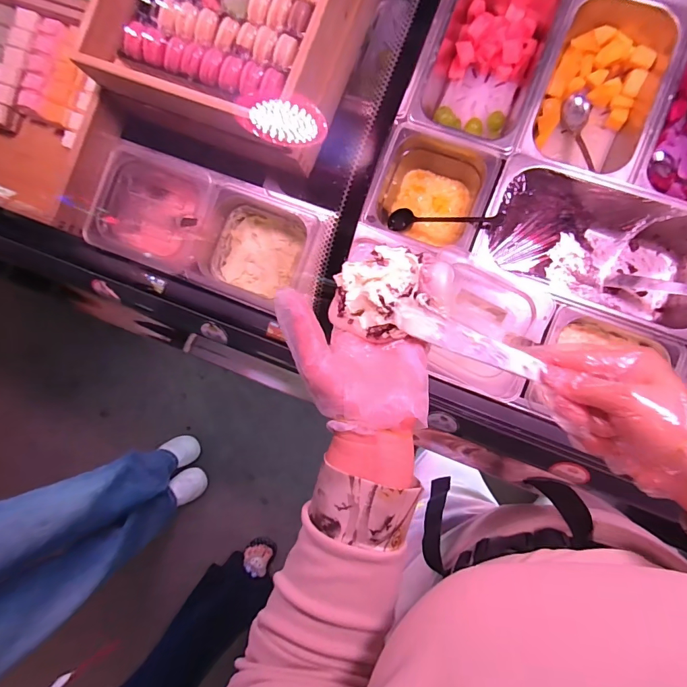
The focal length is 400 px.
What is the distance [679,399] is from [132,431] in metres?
1.594

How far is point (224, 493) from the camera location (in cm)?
150.4

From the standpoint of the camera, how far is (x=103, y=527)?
1141 mm

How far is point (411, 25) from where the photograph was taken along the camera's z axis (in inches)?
16.99

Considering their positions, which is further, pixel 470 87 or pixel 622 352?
pixel 470 87

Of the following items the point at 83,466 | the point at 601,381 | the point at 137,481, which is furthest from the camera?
the point at 83,466

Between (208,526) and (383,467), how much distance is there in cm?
138.5

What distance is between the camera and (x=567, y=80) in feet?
1.980

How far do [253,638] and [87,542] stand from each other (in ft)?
3.380

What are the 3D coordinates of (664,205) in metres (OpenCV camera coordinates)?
(0.417, -0.179, 0.490)

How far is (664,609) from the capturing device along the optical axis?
22.2 cm

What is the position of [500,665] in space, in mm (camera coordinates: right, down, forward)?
(86, 176, 211)

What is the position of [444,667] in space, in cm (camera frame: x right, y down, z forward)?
(5.6, 17.8, 21.5)

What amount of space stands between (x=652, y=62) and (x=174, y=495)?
1.629 m

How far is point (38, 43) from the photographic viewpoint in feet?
2.164

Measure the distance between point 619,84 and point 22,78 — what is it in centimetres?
91.3

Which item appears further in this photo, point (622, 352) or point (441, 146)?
point (441, 146)

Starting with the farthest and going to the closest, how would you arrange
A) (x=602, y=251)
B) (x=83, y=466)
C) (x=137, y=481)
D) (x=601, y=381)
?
1. (x=83, y=466)
2. (x=137, y=481)
3. (x=602, y=251)
4. (x=601, y=381)

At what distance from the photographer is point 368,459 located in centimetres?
30.4

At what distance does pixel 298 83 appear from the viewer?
50.0cm

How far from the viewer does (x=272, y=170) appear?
0.615 metres

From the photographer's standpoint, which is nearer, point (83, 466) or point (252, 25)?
point (252, 25)

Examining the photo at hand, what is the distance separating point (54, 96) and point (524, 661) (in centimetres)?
89.7
